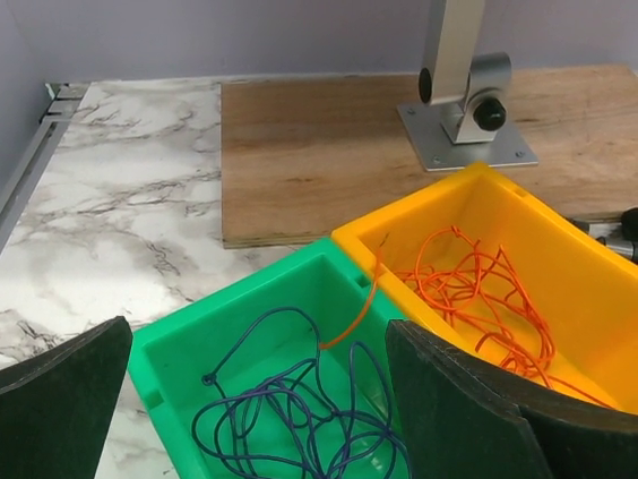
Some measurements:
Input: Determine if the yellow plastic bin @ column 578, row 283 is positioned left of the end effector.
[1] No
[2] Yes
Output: 1
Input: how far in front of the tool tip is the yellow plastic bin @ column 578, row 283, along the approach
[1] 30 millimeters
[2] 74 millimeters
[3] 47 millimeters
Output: 2
